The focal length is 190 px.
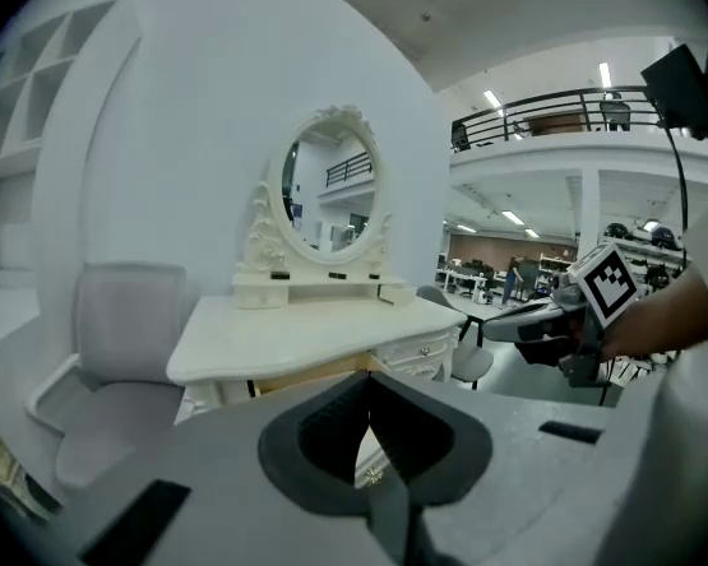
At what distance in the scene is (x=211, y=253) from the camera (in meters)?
0.598

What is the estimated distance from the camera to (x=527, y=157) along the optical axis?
176.0 centimetres

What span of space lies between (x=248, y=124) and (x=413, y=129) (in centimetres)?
87.7

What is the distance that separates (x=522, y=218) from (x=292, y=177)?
6.447 meters

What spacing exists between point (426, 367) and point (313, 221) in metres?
0.740

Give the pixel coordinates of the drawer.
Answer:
(311, 377)

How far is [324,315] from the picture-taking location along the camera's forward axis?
61.8cm

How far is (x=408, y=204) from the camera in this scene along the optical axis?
0.999 metres

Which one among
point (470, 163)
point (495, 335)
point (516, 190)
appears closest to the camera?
point (495, 335)

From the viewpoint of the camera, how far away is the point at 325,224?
80.5 centimetres

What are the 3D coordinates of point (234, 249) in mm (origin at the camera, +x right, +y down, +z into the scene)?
(-438, -121, 637)

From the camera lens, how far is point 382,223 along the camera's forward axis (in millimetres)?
904

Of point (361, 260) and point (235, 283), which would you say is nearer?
point (235, 283)

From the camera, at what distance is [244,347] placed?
37.9cm

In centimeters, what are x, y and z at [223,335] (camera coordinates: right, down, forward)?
(-31.0, 12.7, 40.5)

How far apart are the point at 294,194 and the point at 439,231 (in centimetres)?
96.4

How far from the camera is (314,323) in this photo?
553 mm

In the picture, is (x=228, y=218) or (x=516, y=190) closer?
(x=228, y=218)
